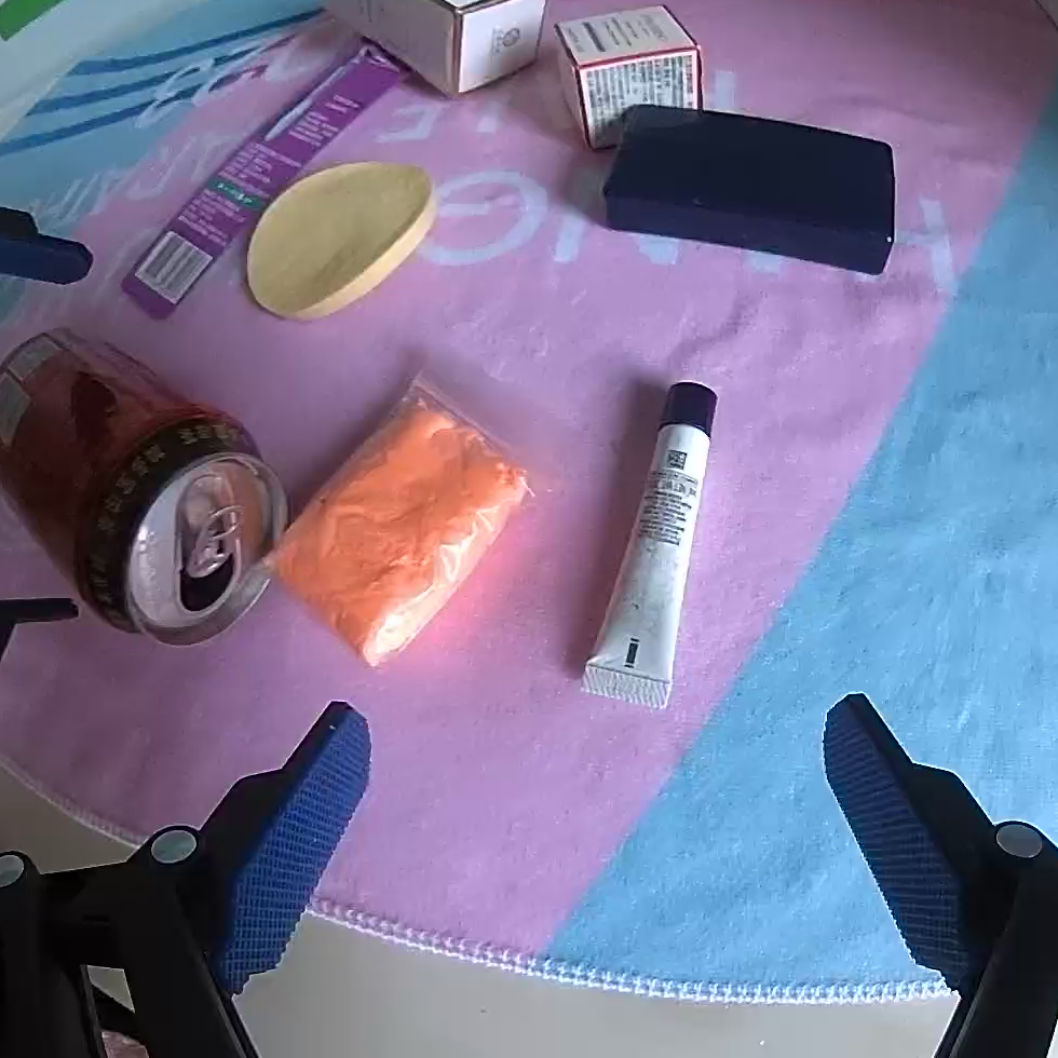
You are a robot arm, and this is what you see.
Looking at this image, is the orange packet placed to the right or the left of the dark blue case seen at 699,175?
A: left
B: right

A: left

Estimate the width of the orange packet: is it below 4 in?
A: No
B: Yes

B: Yes

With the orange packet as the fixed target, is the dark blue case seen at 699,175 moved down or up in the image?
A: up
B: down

B: down

